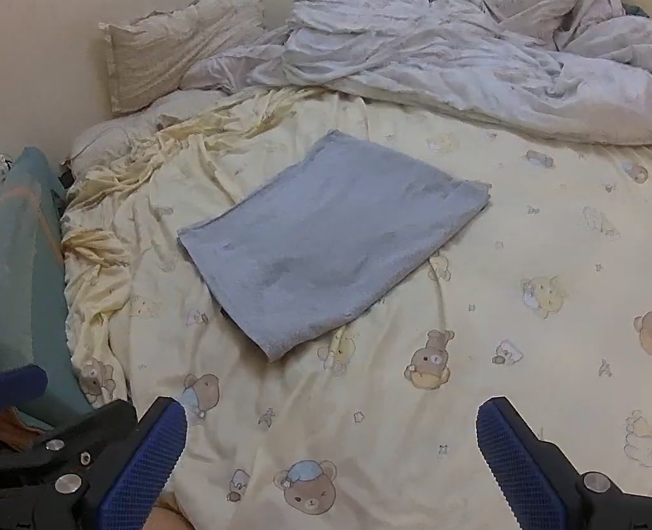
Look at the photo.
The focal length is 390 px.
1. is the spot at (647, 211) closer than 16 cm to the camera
nope
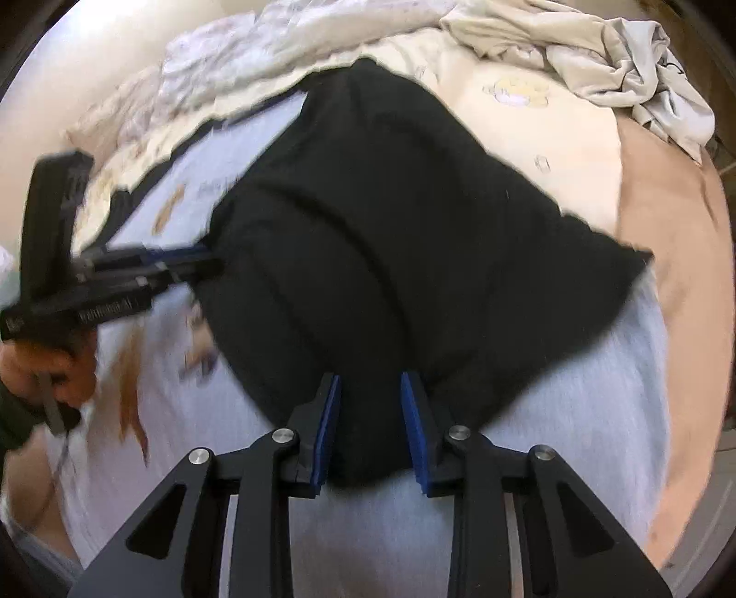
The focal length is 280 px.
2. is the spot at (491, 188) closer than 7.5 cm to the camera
nope
